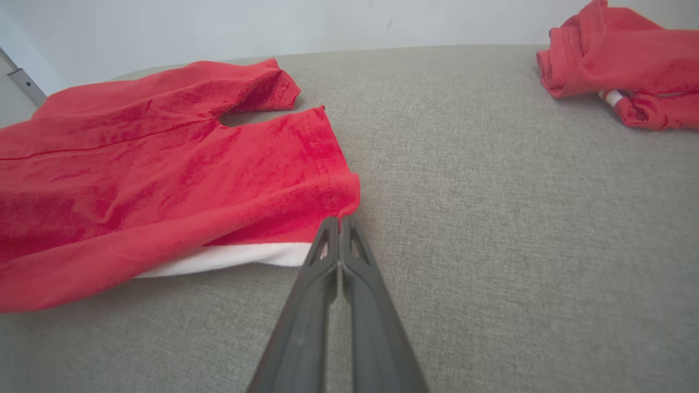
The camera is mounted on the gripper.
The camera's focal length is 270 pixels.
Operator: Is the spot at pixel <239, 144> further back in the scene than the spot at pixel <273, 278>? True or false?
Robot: True.
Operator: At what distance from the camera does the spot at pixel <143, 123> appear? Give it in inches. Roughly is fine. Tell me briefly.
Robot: It's 8 inches away.
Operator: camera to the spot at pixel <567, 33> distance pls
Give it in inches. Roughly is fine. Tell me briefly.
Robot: The spot at pixel <567, 33> sits about 10 inches away.
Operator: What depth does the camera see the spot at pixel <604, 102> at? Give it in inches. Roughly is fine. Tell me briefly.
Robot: Maybe 8 inches.
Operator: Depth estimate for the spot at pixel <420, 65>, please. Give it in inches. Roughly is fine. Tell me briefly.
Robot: Somewhere near 11 inches.
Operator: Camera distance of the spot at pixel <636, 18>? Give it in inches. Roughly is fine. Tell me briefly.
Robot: Around 9 inches.
